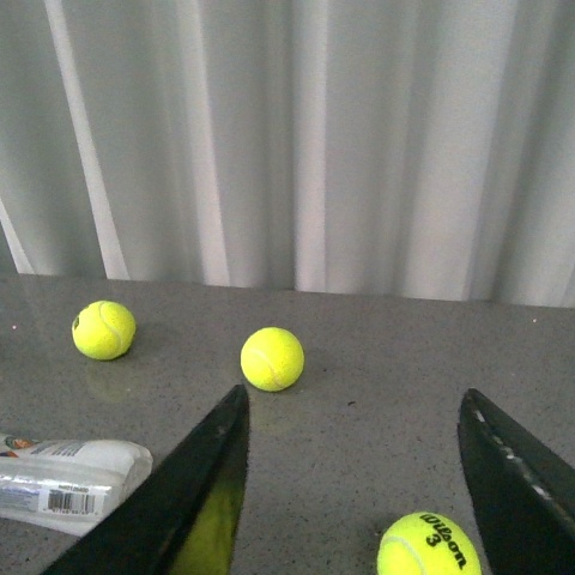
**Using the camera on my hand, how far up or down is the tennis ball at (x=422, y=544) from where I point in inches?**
9.0 inches down

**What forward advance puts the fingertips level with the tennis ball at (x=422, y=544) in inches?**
4.4 inches

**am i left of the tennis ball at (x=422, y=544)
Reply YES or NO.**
YES

